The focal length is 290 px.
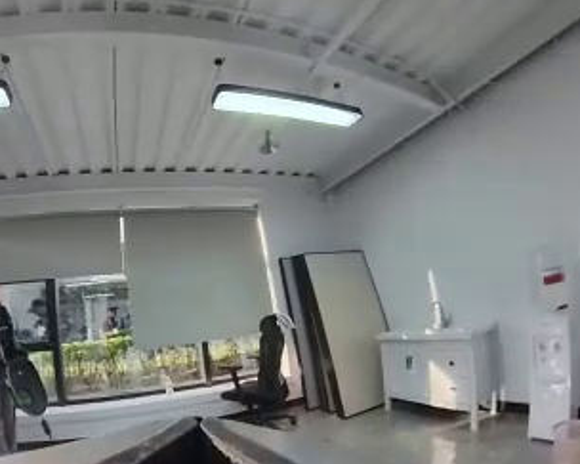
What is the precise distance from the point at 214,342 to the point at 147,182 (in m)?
2.127

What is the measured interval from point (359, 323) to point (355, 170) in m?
1.898

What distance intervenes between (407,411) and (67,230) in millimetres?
4321

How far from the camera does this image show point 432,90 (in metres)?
2.746

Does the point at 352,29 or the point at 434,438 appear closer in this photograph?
the point at 352,29

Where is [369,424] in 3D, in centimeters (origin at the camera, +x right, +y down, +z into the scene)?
(87.9, 183.0, 253.0)

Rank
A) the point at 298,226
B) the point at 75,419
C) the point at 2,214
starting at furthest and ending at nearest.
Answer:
1. the point at 298,226
2. the point at 2,214
3. the point at 75,419

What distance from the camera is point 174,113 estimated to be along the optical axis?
2377mm

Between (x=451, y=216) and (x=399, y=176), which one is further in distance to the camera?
(x=399, y=176)

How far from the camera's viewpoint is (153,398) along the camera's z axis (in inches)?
101.39

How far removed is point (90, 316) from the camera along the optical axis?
104.08 inches

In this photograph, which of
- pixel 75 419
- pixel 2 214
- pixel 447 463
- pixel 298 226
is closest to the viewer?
pixel 447 463

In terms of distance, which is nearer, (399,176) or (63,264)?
(63,264)

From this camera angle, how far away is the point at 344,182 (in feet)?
14.071

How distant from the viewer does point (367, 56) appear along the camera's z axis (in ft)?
7.443

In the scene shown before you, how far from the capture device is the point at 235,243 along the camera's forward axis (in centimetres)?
376.0

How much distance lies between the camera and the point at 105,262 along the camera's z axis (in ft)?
9.395

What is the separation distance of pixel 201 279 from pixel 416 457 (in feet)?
9.287

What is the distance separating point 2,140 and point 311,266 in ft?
11.610

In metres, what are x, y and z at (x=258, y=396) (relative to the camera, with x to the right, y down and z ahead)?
(-0.231, 1.530, 2.443)

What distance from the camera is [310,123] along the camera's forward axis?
10.024 ft

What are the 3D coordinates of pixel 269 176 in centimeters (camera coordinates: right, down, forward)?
(-25.8, -76.1, 401.0)

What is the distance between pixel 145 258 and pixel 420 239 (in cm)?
314.5
